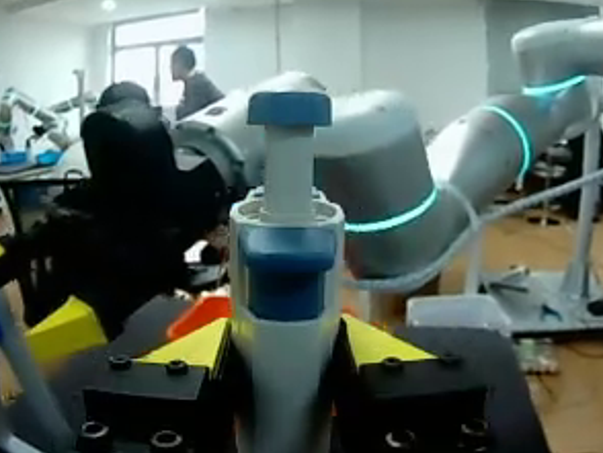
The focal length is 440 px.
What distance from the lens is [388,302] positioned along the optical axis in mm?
2415

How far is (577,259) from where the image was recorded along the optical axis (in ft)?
6.922

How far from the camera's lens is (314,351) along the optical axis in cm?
9.8

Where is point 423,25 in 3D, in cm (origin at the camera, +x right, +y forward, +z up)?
(150.8, 470.1, 237.0)

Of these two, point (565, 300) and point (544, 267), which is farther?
point (544, 267)

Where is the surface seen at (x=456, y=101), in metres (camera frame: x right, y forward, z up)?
(1.890, 4.875, 1.456)

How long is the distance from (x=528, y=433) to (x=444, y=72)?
5031mm

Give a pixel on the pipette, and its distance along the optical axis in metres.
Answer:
(286, 363), 0.098 metres

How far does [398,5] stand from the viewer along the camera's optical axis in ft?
15.334

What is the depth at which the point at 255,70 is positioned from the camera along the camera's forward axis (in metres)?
5.256

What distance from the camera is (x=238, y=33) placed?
16.991 ft

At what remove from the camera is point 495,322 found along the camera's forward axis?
5.763ft

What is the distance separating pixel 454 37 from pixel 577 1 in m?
1.784

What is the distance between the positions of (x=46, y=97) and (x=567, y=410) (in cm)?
608.8

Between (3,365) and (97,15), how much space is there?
16.361 ft

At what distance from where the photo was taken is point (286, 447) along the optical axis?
4.12 inches

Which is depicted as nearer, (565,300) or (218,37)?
(565,300)
